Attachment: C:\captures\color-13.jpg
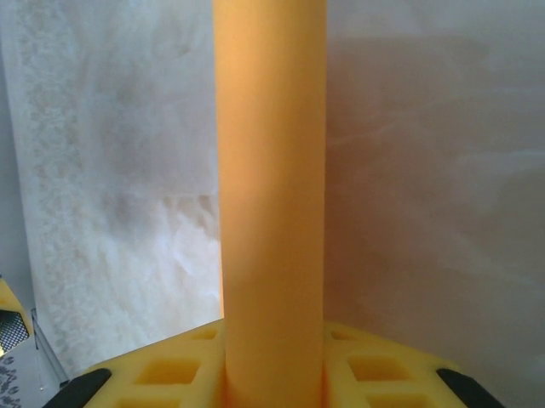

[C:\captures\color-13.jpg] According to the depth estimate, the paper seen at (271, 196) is 5.7 centimeters from the camera.
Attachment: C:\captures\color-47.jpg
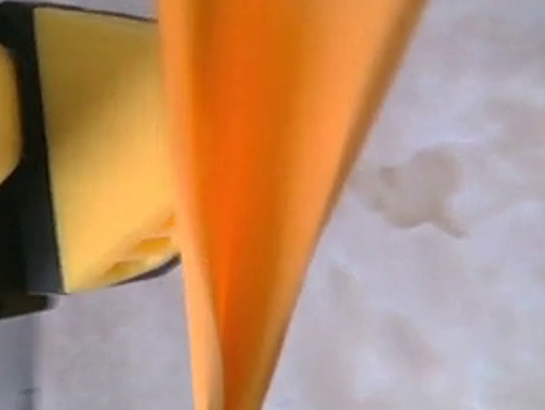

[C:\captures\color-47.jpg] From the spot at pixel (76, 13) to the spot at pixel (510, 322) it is 15.4 centimeters.
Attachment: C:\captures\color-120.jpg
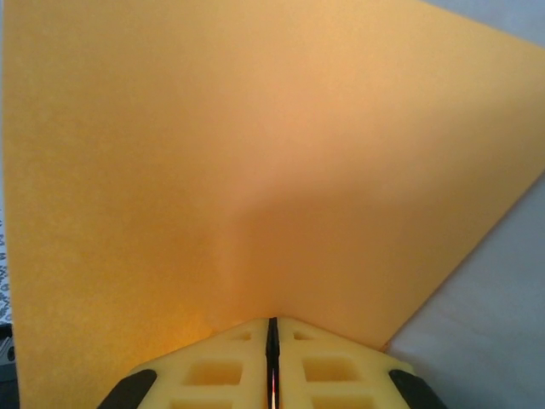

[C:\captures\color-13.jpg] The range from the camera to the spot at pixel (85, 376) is 6.2 centimeters.
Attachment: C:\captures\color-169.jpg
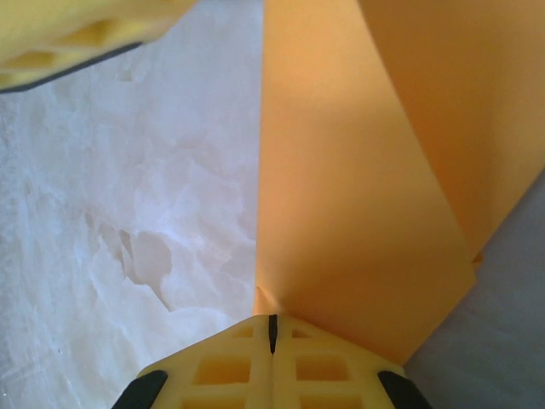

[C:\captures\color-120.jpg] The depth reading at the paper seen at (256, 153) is 8.1 centimeters.
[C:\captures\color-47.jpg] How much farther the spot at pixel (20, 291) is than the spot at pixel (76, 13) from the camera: 2.6 centimeters.
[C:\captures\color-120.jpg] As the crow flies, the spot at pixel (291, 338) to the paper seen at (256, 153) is 4.4 centimeters.
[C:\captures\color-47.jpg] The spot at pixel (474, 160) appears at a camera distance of 25.0 centimeters.
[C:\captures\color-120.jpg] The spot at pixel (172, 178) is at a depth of 8.9 centimeters.
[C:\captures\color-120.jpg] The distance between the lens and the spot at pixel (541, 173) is 5.1 centimeters.
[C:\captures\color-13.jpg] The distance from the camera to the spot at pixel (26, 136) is 43.2 centimeters.
